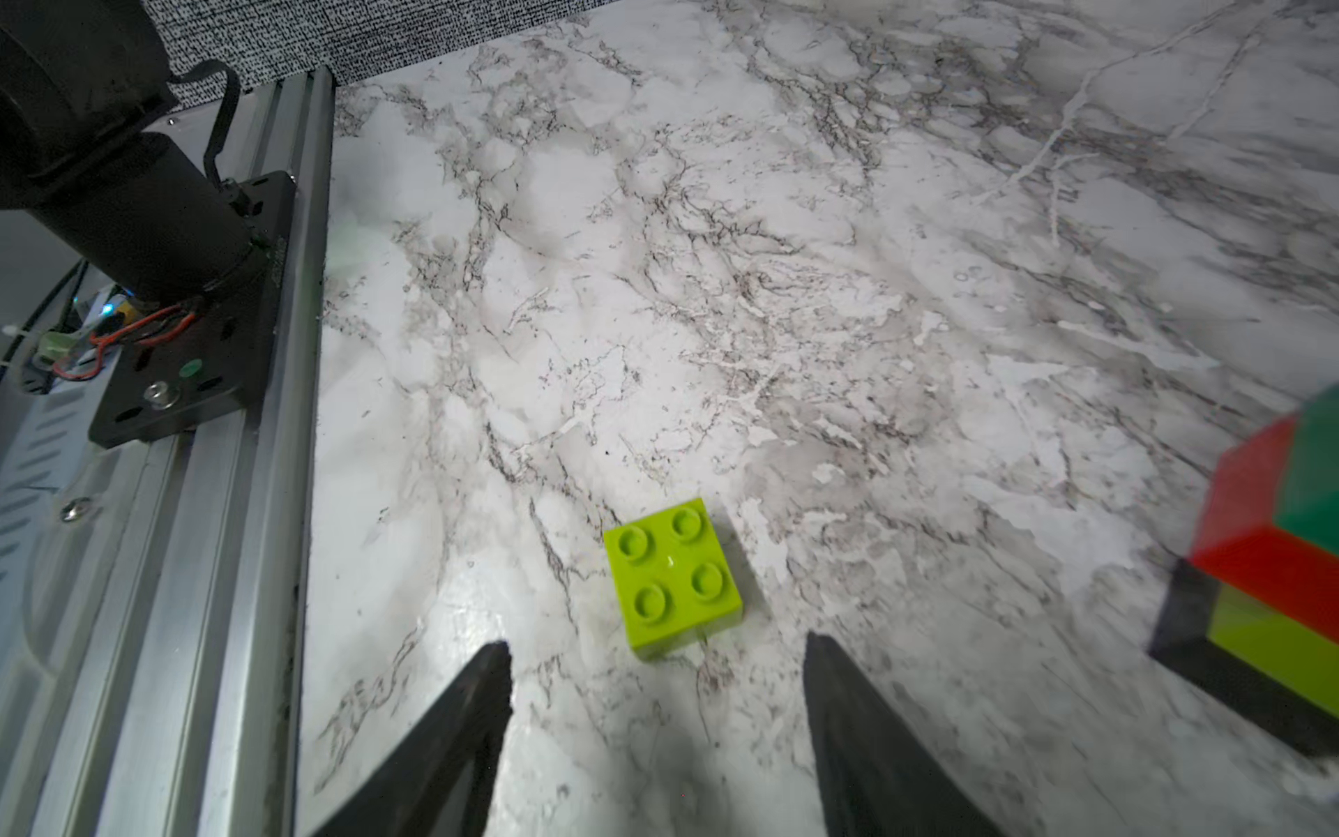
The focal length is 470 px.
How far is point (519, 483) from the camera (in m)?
0.177
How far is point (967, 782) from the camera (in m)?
0.114
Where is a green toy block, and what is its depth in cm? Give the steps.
Pixel: (676, 588)
Opposite edges: (619, 598), (724, 557)
Size in the image = √((724 - 619)² + (598 - 557)²) = 113 px
True size ≈ 3.2 cm
Distance = focal length · true size / size in the image = 470 · 3.2 / 113 = 13.3 cm
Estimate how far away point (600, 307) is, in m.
0.225
